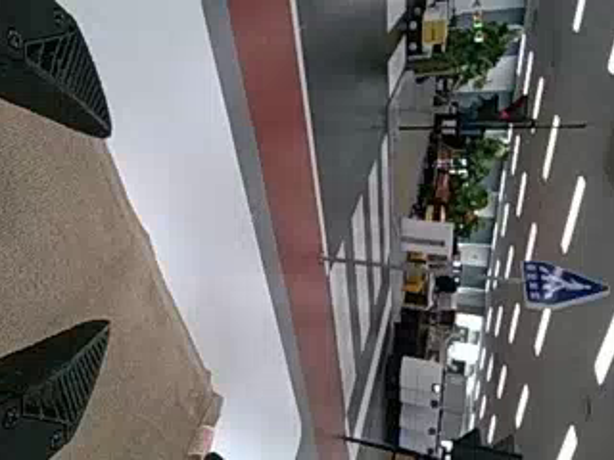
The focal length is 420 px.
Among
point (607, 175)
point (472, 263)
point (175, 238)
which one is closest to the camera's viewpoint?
point (175, 238)

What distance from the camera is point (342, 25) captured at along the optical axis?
380.6 centimetres

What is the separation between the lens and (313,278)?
3.491m

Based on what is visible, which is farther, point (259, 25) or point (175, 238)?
point (259, 25)

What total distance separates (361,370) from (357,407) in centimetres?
50.6

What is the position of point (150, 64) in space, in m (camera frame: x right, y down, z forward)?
(-0.126, -0.134, 0.322)

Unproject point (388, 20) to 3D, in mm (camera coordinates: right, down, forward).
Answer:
(1169, -3057, 6128)

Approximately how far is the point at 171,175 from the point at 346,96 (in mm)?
4009

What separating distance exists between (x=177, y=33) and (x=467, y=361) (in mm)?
11832

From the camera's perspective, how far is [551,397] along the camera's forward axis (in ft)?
21.182

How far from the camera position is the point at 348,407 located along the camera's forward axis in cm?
518.3

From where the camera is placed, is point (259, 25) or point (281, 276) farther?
point (281, 276)

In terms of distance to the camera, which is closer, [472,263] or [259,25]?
[259,25]

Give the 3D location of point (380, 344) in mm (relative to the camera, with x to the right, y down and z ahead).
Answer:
(1250, 1968, 7307)

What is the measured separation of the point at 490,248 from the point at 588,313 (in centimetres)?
724.5

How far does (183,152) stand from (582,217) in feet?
22.678

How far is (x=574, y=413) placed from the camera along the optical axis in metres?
5.517

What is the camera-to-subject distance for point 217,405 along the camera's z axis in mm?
468

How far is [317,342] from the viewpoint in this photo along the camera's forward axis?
3750 mm

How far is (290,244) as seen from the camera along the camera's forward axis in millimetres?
2904

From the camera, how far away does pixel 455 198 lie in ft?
35.478

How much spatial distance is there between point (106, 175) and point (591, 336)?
6.217 metres

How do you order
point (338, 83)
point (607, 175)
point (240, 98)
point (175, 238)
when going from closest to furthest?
point (175, 238)
point (240, 98)
point (338, 83)
point (607, 175)
